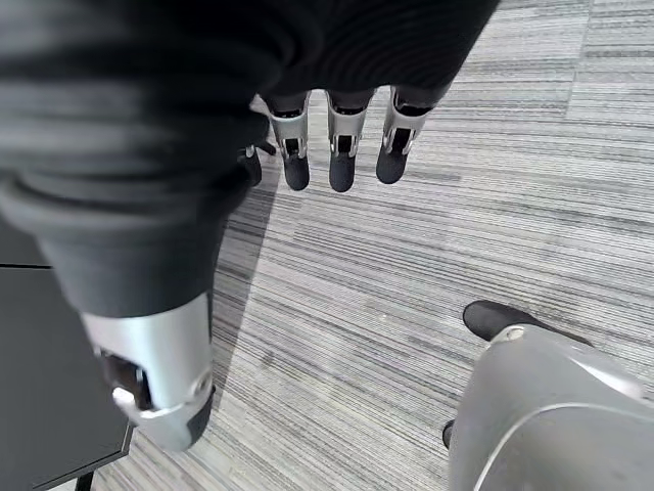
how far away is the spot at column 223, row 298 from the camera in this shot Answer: about 82.0 cm
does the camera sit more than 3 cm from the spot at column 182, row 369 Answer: yes
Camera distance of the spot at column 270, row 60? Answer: about 6.4 cm
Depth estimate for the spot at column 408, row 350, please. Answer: about 58.4 cm
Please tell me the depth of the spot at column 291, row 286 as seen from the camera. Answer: about 71.9 cm
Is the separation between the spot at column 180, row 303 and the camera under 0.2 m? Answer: yes
